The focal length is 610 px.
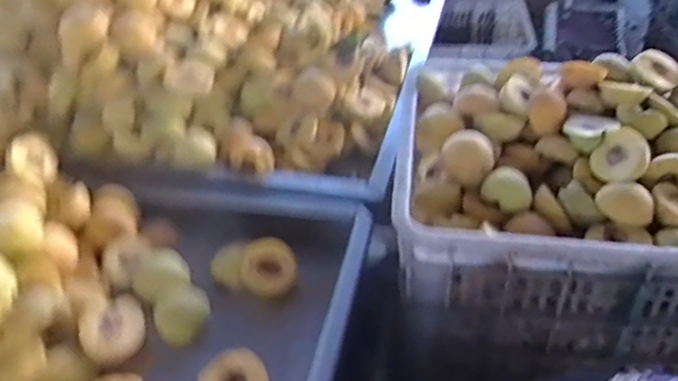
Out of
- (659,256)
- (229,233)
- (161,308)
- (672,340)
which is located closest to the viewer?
(659,256)

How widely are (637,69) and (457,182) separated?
296 mm

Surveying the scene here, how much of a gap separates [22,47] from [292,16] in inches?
16.45

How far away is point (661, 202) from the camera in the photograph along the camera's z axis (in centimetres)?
61.7

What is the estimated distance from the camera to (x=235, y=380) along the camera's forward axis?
63.0 cm

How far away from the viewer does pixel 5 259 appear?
2.230 feet

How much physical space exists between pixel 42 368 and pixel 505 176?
52.0 cm

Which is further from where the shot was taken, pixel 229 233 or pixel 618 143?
pixel 229 233

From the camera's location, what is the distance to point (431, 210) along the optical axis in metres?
0.71

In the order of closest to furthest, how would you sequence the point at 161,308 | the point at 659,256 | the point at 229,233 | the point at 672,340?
the point at 659,256 → the point at 672,340 → the point at 161,308 → the point at 229,233

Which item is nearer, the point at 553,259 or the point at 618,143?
the point at 553,259

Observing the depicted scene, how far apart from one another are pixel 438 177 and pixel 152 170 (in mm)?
391

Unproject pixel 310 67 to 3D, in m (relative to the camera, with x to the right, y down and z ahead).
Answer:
(-0.042, -0.190, 0.950)

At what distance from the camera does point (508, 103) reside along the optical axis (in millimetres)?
754

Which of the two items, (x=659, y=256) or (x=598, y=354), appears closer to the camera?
(x=659, y=256)

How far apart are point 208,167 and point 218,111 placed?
9.3cm

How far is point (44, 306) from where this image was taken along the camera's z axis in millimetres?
666

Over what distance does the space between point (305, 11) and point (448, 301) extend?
2.072ft

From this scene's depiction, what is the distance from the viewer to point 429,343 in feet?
2.42

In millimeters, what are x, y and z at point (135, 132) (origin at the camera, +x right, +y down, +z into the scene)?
(-277, -81, 882)

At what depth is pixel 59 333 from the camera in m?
0.67

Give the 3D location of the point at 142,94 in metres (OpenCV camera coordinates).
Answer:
(-0.282, -0.140, 0.925)

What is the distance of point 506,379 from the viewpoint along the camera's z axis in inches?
28.83
